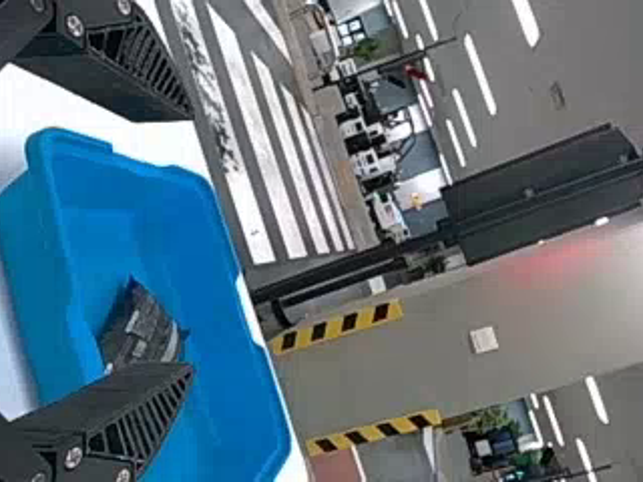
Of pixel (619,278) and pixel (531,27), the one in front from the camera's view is pixel (619,278).
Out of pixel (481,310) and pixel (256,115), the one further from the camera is pixel (256,115).
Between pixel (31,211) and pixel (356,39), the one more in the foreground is pixel (31,211).
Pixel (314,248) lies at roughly 4.04 m from the camera.
